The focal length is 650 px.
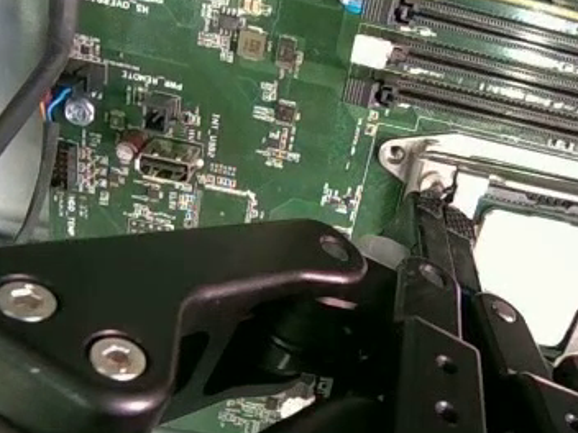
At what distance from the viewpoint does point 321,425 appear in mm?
83

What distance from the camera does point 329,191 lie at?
0.19 metres

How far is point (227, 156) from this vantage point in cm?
19.1

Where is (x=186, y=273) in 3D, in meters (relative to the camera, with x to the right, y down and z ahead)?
(-0.014, 0.008, 0.094)

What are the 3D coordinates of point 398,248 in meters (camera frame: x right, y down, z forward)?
(0.026, 0.008, 0.154)

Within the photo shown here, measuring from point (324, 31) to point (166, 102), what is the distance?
0.05m

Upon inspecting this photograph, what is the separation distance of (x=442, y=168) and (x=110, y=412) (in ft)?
0.43

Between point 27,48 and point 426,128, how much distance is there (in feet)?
0.38

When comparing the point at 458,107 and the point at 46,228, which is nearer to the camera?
the point at 458,107

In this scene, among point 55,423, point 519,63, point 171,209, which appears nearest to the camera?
point 55,423

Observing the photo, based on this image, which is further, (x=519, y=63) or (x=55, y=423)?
(x=519, y=63)

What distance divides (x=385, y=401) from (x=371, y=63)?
94 millimetres

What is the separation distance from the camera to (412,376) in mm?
88

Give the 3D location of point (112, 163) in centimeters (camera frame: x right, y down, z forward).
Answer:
(-5.0, -1.5, 19.6)

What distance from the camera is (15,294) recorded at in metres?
0.08

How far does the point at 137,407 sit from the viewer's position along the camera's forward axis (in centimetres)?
7.1

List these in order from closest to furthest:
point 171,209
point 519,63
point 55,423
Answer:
point 55,423, point 519,63, point 171,209

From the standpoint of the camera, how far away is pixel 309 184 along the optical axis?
192 millimetres

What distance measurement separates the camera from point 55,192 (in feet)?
0.66

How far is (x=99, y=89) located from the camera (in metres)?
0.19

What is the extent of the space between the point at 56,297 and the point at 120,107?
0.12 meters

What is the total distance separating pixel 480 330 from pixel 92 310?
2.69 inches

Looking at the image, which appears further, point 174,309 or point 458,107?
point 458,107
